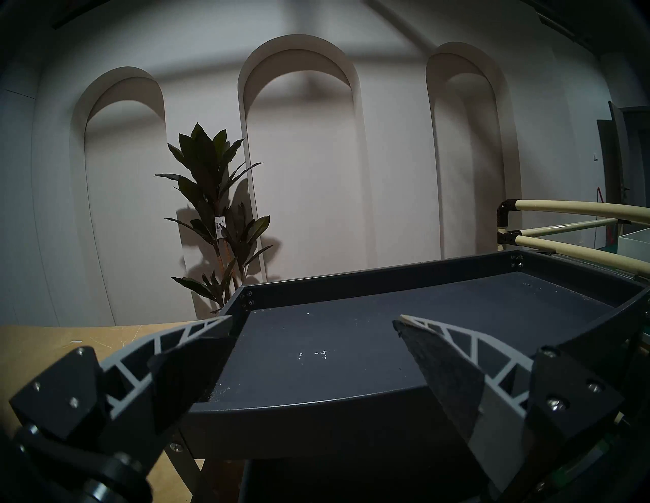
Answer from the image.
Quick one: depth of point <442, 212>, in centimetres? About 196 cm.
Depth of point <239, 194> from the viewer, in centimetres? 158 cm, roughly.
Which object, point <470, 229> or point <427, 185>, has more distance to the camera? Point <470, 229> lies farther out.
